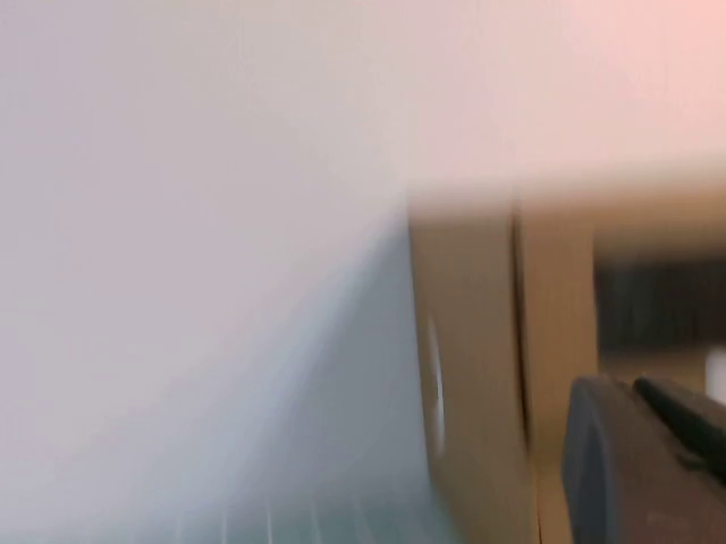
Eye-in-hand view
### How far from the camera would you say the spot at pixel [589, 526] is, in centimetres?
10.3 centimetres

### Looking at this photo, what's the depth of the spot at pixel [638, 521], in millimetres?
71 millimetres

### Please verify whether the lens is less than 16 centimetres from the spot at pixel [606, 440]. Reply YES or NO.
YES

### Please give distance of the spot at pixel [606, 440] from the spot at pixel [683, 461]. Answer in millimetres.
10 millimetres

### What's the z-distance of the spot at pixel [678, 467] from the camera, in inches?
3.3 inches

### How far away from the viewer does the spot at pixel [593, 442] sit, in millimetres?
100 millimetres

